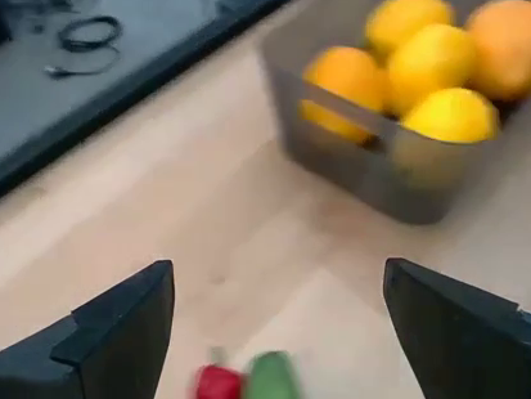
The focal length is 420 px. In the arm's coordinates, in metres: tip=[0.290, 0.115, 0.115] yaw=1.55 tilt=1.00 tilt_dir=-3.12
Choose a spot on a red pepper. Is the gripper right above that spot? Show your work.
Red pepper: pixel (216, 388)
Where the gripper would land: (279, 385)
Gap right in the picture ≈ -0.029 m
Gap up in the picture ≈ 0.000 m
Picture right, in the arm's axes = (cos(yaw), sin(yaw)) = (cos(1.55), sin(1.55)) = (0.021, 1.000)
Picture up, in the arm's axes = (-sin(yaw), cos(yaw)) = (-1.000, 0.021)
Move = gap right × picture right + gap up × picture up = -0.029 × (0.021, 1.000) + 0.000 × (-1.000, 0.021) = (-0.001, -0.029) m
Goal = tip + move = (0.290, 0.115) + (-0.001, -0.029) = (0.289, 0.086) m
Distance to move = √((-0.001)² + (-0.029)²) = 0.029 m
Lined up (within 0.02 m)? 0.029 ≥ 0.02, so no
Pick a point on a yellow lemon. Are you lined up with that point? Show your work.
Yellow lemon: pixel (408, 12)
Where the gripper would land: (279, 385)
Gap right in the picture ≈ 0.107 m
Gap up in the picture ≈ 0.238 m
Picture right, in the arm's axes = (cos(yaw), sin(yaw)) = (cos(1.55), sin(1.55)) = (0.021, 1.000)
Picture up, in the arm's axes = (-sin(yaw), cos(yaw)) = (-1.000, 0.021)
Move = gap right × picture right + gap up × picture up = 0.107 × (0.021, 1.000) + 0.238 × (-1.000, 0.021) = (-0.236, 0.112) m
Goal = tip + move = (0.290, 0.115) + (-0.236, 0.112) = (0.054, 0.227) m
Distance to move = √((-0.236)² + 0.112²) = 0.261 m
Lined up (within 0.02 m)? 0.261 ≥ 0.02, so no
